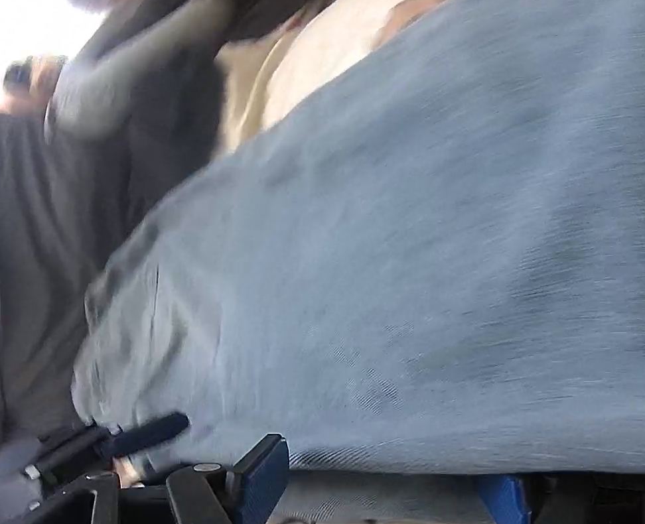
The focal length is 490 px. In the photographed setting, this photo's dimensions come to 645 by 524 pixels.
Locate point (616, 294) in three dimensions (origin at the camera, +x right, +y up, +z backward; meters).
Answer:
(0.081, -0.006, -0.119)

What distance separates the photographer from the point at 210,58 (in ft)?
1.67

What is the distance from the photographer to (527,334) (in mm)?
139

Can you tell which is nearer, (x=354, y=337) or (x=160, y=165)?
(x=354, y=337)

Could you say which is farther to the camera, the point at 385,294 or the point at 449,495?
the point at 385,294

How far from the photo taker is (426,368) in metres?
0.17

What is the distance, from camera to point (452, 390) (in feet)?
0.49

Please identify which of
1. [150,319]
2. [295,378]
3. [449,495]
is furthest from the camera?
[150,319]

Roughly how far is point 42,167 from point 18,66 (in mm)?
231

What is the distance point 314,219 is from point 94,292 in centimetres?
45.4

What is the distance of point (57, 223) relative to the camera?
0.63 metres

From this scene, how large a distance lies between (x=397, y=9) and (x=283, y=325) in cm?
22.8

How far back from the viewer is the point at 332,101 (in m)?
0.30

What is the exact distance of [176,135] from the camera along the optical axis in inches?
19.64

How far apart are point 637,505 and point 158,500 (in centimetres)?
9.0

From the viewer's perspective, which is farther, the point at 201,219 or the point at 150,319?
the point at 150,319

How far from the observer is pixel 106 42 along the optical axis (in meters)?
0.64

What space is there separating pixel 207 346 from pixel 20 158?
51.3cm

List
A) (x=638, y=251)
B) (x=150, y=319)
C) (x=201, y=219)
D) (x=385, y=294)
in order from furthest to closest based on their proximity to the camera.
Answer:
(x=150, y=319), (x=201, y=219), (x=385, y=294), (x=638, y=251)

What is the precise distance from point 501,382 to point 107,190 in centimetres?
59.2

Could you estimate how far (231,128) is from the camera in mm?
471

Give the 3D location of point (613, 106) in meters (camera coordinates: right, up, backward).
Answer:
(0.092, 0.056, -0.136)

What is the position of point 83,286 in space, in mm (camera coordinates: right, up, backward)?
(-340, -22, -641)
